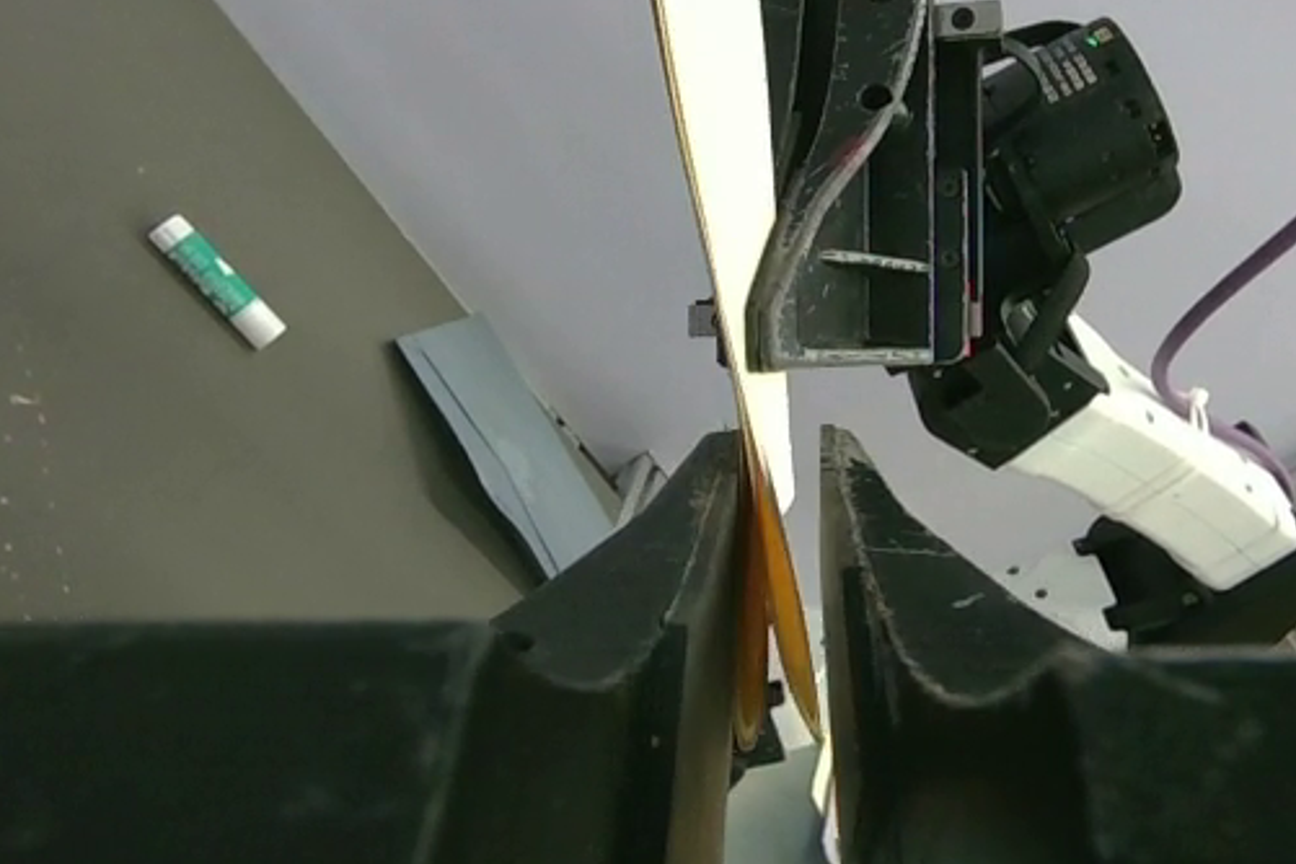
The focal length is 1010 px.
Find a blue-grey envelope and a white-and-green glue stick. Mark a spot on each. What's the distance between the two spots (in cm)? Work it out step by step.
Blue-grey envelope: pixel (513, 438), depth ~ 73.3 cm
White-and-green glue stick: pixel (216, 275), depth ~ 54.3 cm
Offset in the image plane ~ 15.8 cm
Depth offset = 73.3 - 54.3 = 19.0 cm
Total distance = sqrt(offset in the image plane**2 + depth offset**2) = sqrt(15.8**2 + 19.0**2) = 24.7 cm
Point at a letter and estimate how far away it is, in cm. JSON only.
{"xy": [707, 37], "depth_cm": 16.5}
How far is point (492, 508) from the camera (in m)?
0.675
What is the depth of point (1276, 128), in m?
0.737
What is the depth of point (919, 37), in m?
0.247
